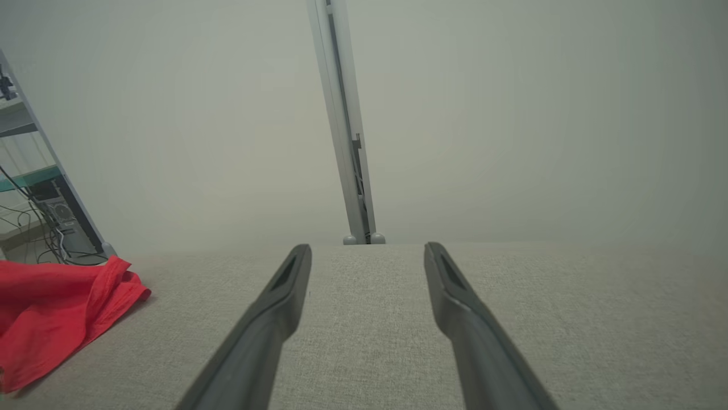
[request] How far would I have to move to get from the garment at (x=56, y=307) to the surface at (x=153, y=180) in a straight line?
(A) 45.6 inches
(B) 24.0 inches
[reply] (B) 24.0 inches
[request] How far away does the garment at (x=56, y=307) sit from the point where this was shot?
(A) 13.0 inches
(B) 49.5 inches
(C) 25.4 inches
(D) 96.5 inches
[reply] (A) 13.0 inches
[request] How much distance lies between the surface at (x=656, y=273) and the surface at (x=669, y=60), point to point?
(A) 16.5 inches
(B) 10.0 inches
[reply] (A) 16.5 inches
